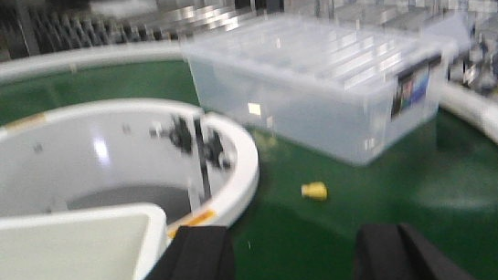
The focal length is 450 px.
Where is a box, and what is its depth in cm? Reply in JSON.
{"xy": [342, 91], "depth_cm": 85.5}
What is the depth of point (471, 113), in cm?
103.5
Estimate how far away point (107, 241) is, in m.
0.445
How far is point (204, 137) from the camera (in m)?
1.099
